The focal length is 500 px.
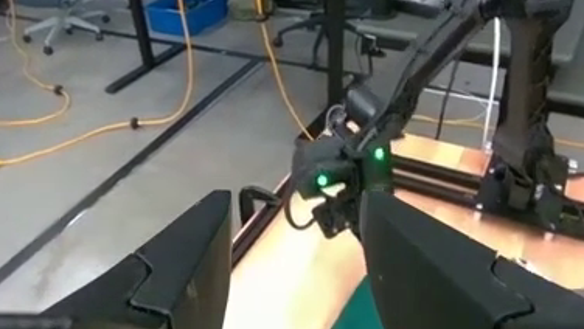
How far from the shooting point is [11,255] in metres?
2.03

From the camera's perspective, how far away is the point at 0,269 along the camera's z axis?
1982 mm

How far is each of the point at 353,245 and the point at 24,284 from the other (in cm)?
161.3

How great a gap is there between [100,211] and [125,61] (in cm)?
163.1

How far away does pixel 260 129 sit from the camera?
2.75 meters

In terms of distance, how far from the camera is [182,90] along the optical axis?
123.27 inches

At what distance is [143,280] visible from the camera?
0.215ft

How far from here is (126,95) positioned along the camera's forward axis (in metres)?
3.10

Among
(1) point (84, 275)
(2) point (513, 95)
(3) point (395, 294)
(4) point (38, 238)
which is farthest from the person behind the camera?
(4) point (38, 238)

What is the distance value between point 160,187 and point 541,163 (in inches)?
72.96

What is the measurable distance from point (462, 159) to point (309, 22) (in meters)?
2.73

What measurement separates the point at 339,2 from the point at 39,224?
67.79 inches

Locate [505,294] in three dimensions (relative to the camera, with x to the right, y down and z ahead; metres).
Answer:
(0.026, 0.016, 0.067)

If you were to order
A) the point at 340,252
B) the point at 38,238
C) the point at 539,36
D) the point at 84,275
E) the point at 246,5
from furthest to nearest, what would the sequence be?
the point at 246,5 > the point at 38,238 > the point at 84,275 > the point at 340,252 > the point at 539,36

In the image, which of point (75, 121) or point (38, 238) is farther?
point (75, 121)

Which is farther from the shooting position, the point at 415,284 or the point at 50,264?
the point at 50,264

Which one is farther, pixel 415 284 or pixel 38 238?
pixel 38 238

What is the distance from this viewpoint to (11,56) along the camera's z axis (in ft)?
12.13

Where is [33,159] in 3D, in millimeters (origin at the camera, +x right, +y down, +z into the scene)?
(-1402, -26, 2588)

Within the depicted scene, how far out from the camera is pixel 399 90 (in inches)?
24.80

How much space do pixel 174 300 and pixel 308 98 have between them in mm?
2948

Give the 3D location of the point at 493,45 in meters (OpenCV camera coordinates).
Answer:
(0.421, -0.253, 1.094)

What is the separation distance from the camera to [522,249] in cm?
83.4
